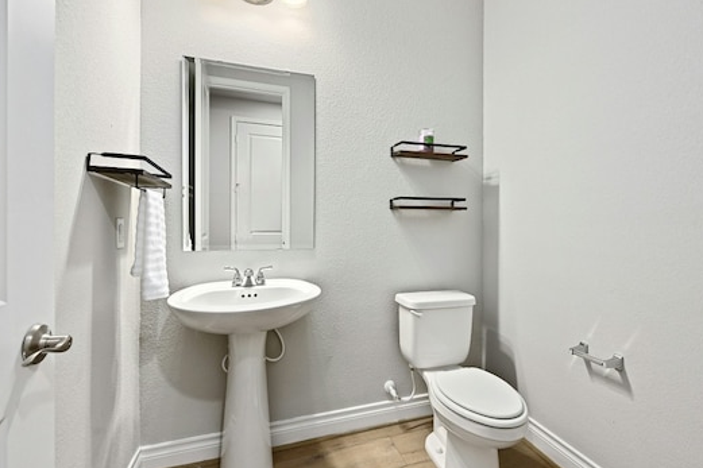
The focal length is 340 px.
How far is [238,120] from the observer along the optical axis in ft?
5.65

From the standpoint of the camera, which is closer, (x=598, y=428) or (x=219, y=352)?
(x=598, y=428)

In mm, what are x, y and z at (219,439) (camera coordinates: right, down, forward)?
(-619, 977, 1698)

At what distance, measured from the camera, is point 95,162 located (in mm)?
1130

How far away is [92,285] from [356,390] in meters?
1.30

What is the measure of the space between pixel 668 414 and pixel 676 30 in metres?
1.29

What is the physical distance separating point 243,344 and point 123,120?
3.28 ft

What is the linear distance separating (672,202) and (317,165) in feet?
4.77

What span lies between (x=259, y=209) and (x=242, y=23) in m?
0.89

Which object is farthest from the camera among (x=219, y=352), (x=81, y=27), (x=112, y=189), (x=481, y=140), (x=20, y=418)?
(x=481, y=140)

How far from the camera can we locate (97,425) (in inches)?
47.4

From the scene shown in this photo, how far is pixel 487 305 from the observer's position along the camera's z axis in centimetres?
202

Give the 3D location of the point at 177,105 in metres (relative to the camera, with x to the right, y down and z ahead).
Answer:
(-0.78, -0.58, 1.63)

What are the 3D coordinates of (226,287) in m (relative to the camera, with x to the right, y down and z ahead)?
(-0.55, 0.24, 1.58)

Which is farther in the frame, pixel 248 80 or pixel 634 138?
pixel 248 80

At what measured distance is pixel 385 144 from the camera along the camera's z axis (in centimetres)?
187

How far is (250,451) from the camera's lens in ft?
4.85

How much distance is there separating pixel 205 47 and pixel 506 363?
7.31 feet

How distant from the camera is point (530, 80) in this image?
65.8 inches

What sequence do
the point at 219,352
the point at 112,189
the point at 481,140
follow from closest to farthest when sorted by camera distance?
the point at 112,189, the point at 219,352, the point at 481,140

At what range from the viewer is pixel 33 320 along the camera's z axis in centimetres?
62

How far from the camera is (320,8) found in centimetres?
177

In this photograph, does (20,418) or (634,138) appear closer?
(20,418)
